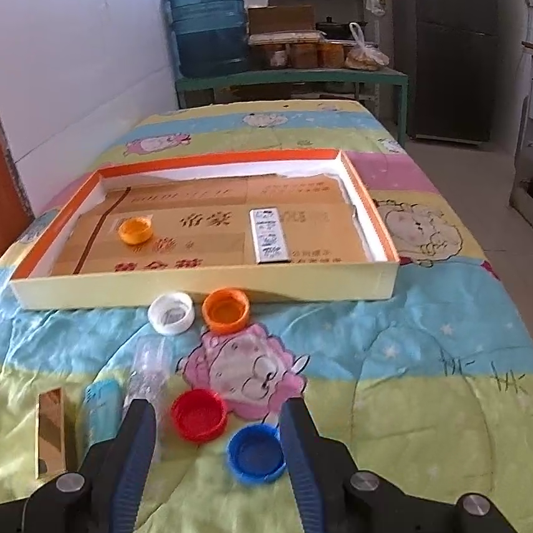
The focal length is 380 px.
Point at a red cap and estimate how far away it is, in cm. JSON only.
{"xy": [199, 414], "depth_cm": 20.9}
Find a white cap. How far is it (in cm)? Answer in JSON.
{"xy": [171, 313], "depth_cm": 27.0}
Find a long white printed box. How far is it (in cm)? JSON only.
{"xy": [269, 244], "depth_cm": 30.4}
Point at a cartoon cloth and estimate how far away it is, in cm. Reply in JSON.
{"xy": [411, 373], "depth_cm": 21.2}
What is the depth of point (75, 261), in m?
0.344
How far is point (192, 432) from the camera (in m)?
0.197
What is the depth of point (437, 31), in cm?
147.5
